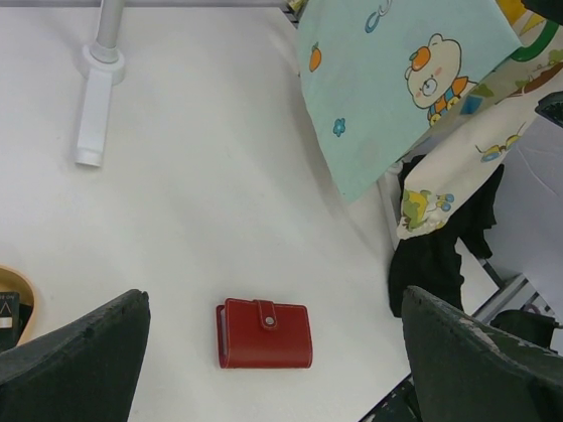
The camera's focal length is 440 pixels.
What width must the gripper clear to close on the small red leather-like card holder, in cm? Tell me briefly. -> To grasp the small red leather-like card holder, the gripper must open about 7 centimeters.
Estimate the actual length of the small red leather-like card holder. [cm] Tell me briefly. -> The estimate for the length of the small red leather-like card holder is 11 centimeters.
